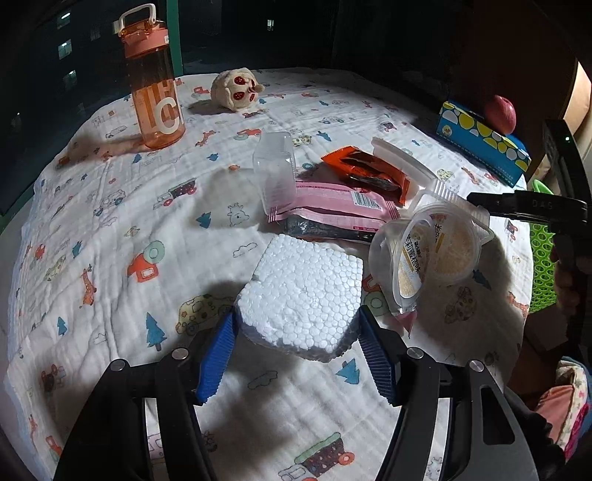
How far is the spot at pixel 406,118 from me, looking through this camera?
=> 411 mm
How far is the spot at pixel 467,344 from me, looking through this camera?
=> 141 mm
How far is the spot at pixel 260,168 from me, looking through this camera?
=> 163 mm
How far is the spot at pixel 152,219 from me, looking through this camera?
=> 202 mm
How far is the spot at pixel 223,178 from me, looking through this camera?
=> 242 mm
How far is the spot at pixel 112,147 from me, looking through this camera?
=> 300 mm
